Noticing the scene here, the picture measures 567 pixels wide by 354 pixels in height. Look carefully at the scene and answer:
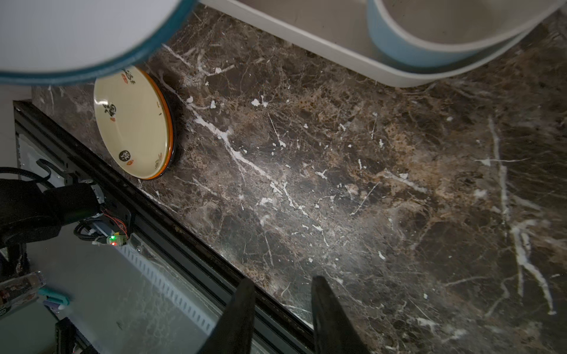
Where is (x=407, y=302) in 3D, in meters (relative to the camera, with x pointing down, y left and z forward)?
(0.132, -0.136, 0.218)

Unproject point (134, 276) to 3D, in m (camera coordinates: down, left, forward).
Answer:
(0.191, 0.299, 0.398)

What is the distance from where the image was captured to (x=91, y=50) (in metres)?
0.081

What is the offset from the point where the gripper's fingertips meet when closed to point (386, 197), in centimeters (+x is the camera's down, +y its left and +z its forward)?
(-2.9, -10.7, 11.1)

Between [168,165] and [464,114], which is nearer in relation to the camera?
[464,114]

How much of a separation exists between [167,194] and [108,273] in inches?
11.11

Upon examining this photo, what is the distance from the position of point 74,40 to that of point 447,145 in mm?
254

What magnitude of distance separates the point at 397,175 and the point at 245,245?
0.211 m

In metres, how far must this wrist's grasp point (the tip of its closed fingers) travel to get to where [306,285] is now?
0.190

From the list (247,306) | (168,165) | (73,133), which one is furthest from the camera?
(73,133)

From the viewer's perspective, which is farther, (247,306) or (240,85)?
(240,85)

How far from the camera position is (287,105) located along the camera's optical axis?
22.3 centimetres

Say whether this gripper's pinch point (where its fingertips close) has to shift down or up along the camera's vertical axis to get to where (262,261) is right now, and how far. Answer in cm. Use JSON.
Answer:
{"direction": "down", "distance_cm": 6.3}

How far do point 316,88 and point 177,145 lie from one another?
0.217 m

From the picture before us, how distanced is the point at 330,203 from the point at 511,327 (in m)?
0.197

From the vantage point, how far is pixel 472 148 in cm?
17.2

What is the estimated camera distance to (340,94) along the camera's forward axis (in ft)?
0.662

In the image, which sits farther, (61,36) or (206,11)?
(206,11)

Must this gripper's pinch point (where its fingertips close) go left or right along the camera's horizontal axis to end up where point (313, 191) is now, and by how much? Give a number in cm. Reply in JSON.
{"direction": "right", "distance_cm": 3.6}

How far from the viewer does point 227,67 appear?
241 mm

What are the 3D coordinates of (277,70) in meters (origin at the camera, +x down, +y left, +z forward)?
(-0.109, 0.007, 0.220)

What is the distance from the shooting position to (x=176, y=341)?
1.277ft

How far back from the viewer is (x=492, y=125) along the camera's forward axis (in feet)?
0.541

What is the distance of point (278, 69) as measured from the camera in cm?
22.0

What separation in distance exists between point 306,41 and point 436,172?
0.524ft

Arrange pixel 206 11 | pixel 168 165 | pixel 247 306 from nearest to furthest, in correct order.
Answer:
pixel 247 306 → pixel 206 11 → pixel 168 165

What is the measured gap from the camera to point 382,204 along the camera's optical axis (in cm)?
20.8
